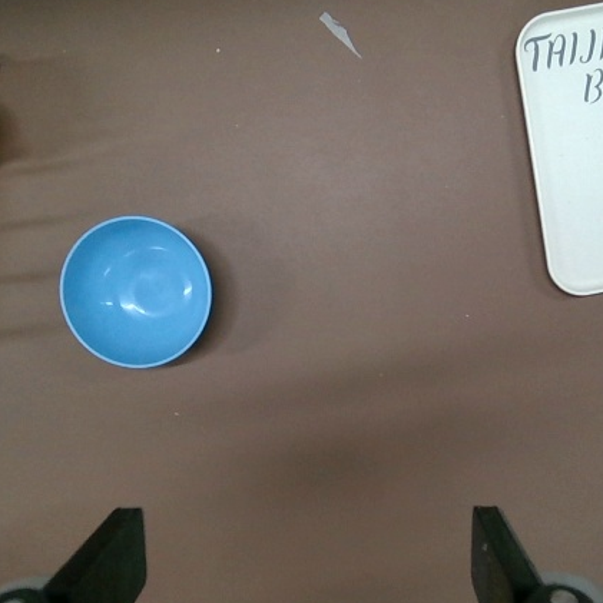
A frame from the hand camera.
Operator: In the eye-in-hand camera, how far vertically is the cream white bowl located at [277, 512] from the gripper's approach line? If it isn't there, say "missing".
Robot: missing
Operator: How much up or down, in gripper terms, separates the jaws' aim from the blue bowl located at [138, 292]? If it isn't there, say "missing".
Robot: 0.045 meters up
